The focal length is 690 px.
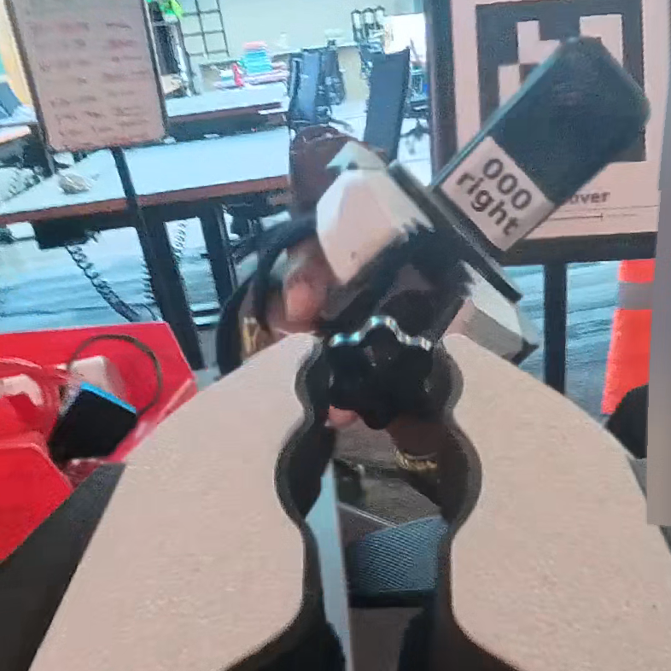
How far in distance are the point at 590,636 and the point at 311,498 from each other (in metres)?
0.05

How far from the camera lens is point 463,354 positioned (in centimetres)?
11.6

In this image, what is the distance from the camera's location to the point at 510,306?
9.71 inches

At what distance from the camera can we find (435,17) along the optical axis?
65.5 centimetres

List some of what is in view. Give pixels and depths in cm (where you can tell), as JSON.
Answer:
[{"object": "framed black-and-white marker sign", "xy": [497, 23], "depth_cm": 64.8}, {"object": "star-knob bolt", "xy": [373, 363], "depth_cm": 12.9}, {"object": "orange cone", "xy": [633, 329]}]

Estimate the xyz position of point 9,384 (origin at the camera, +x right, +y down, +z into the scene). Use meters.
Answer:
(-0.263, 0.046, 0.584)

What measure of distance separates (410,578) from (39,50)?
1.32 metres

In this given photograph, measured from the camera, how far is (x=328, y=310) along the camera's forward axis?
0.19 m

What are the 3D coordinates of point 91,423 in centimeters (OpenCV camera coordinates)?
(-18.9, 7.5, 55.5)

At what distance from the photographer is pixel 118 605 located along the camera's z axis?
0.07 meters

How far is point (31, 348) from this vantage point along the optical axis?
0.66m

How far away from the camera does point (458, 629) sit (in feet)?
0.22

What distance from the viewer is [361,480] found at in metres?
1.42

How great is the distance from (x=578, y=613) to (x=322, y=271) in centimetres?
13.5
